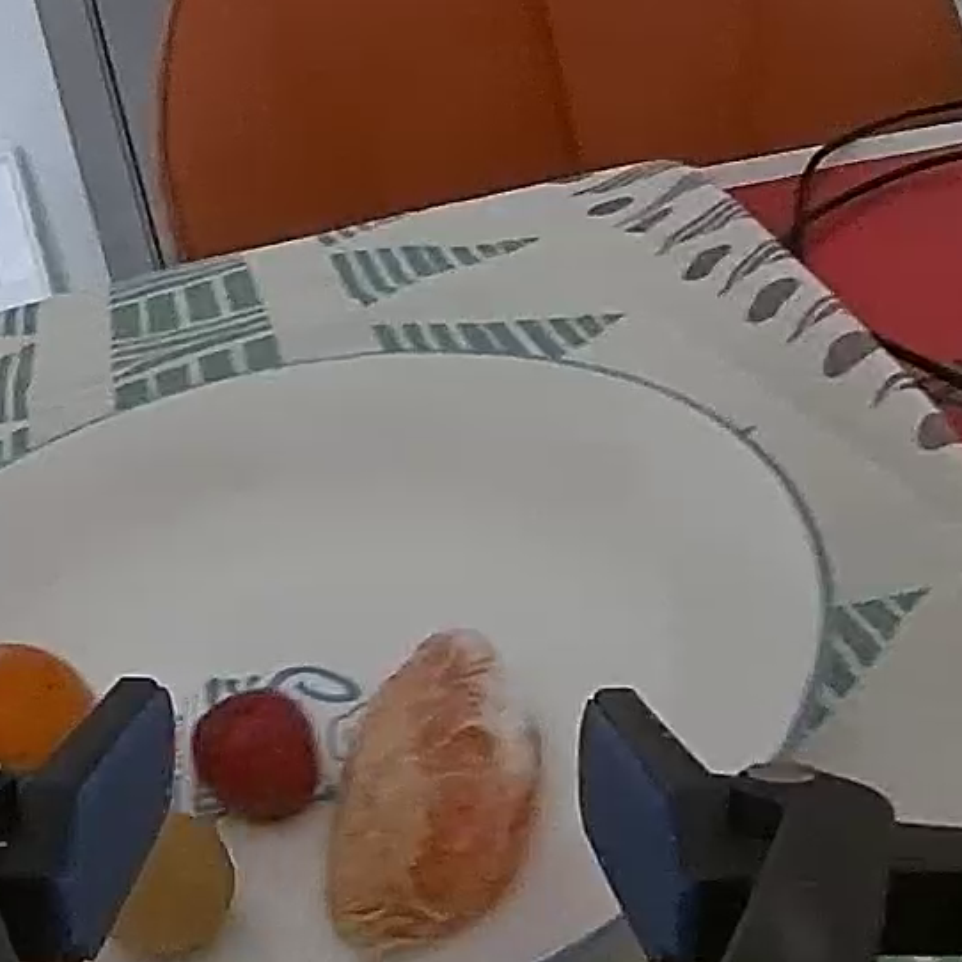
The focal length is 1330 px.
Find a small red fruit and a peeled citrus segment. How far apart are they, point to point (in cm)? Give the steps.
Small red fruit: at (258, 755), depth ≈ 23.1 cm
Peeled citrus segment: at (441, 813), depth ≈ 20.5 cm
Difference across the image ≈ 3.1 cm
Depth difference = 23.1 - 20.5 = 2.6 cm
Total distance = √(difference across the image² + depth difference²) = √(3.1² + 2.6²) = 4.0 cm
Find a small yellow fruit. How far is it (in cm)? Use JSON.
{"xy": [178, 893], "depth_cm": 20.4}
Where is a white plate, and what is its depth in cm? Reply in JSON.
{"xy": [512, 467], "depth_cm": 29.6}
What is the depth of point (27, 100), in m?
1.651
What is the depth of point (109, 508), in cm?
31.3
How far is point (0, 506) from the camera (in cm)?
30.8
